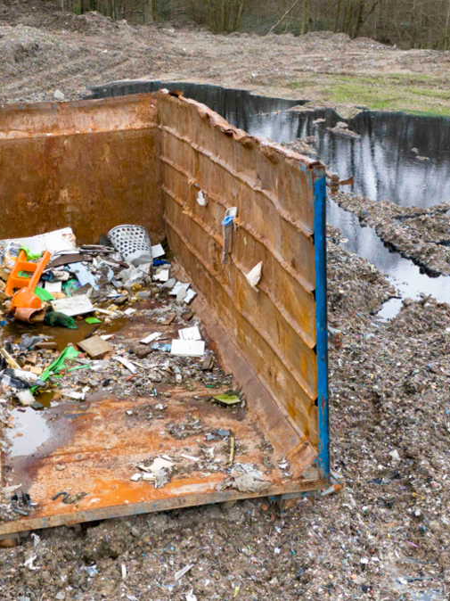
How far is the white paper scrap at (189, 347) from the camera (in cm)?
543.4
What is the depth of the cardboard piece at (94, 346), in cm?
551.6
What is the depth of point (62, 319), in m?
5.97
